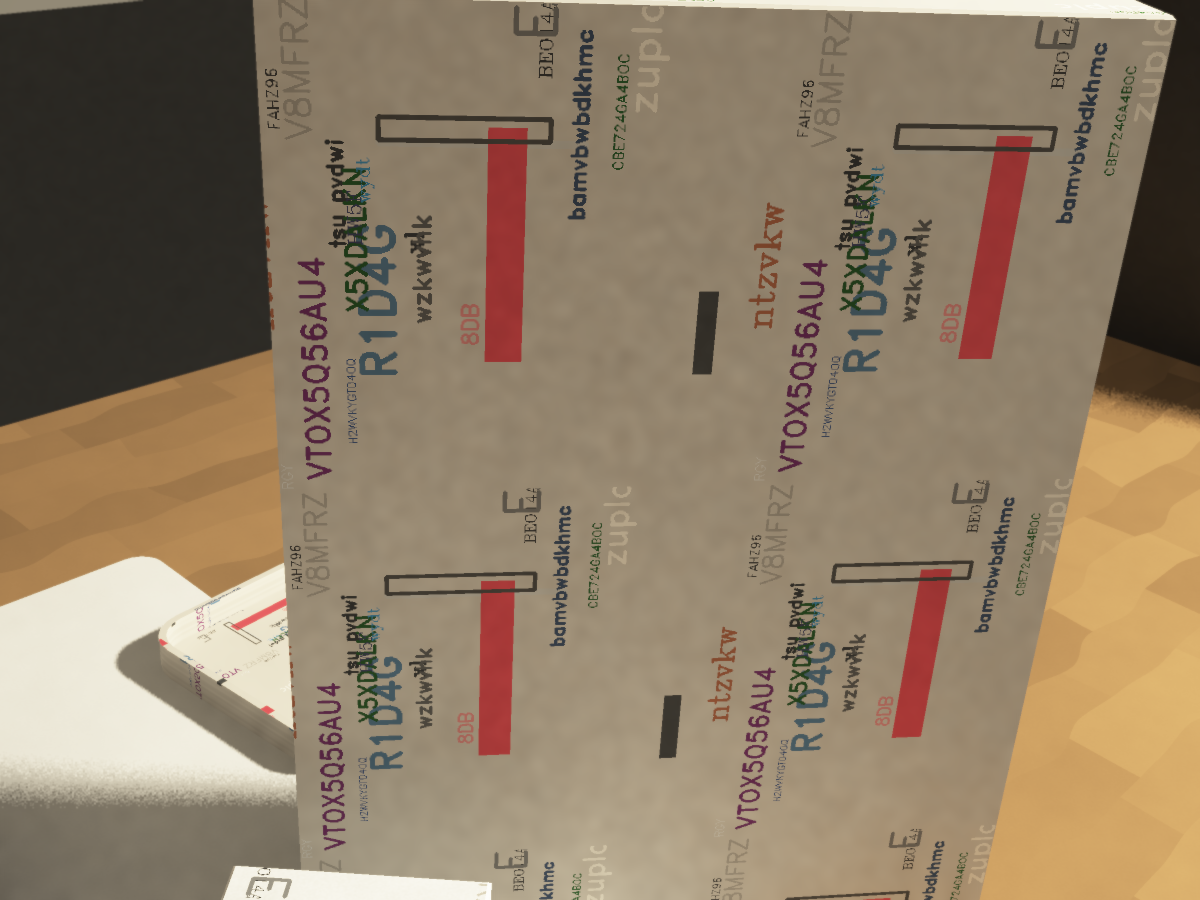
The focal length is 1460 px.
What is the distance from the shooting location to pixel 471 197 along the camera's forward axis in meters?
0.323

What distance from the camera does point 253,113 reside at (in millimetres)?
3806

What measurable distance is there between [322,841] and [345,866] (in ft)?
0.037

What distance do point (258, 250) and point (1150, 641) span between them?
2501 millimetres

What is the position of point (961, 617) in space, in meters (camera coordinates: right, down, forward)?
(0.097, 0.045, 0.394)

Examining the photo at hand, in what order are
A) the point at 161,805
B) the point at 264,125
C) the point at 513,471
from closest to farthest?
the point at 264,125, the point at 513,471, the point at 161,805

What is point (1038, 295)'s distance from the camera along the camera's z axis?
35.3 centimetres

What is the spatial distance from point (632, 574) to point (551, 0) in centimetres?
14.4

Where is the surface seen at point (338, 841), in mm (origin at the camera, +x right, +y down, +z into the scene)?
(-72, 108, 402)

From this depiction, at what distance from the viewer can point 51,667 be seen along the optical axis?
21.30 inches

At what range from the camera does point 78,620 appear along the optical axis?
56.9 centimetres

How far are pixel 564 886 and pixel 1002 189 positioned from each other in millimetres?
227

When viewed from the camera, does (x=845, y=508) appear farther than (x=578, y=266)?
Yes

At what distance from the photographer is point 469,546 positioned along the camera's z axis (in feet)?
1.195

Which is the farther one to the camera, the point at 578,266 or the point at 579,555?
the point at 579,555

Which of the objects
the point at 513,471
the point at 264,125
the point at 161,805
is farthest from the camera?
the point at 161,805

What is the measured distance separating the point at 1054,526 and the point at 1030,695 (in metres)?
0.196

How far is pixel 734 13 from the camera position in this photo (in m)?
0.312

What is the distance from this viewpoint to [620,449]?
0.357 metres

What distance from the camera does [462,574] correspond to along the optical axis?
14.47 inches

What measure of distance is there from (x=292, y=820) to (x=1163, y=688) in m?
0.333

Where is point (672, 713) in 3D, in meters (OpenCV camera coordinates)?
(0.020, 0.071, 0.396)
